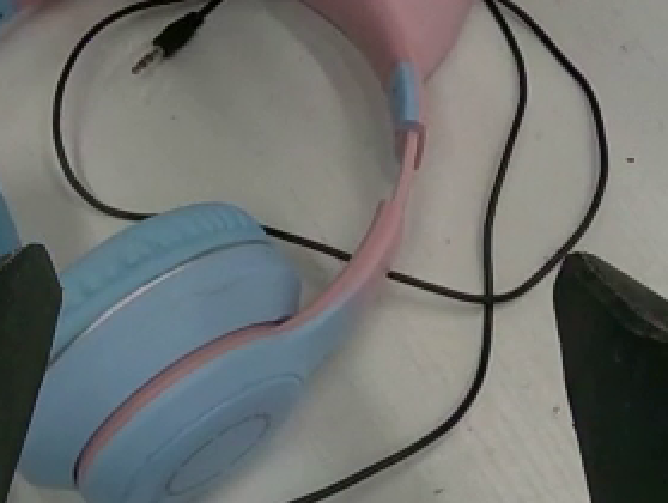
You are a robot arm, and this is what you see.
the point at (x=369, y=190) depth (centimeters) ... 31.5
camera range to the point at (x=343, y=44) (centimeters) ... 33.5
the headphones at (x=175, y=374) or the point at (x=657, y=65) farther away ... point at (x=657, y=65)
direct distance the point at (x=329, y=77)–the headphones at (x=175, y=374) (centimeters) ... 14.0
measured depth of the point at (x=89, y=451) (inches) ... 9.0
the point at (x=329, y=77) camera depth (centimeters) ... 33.1
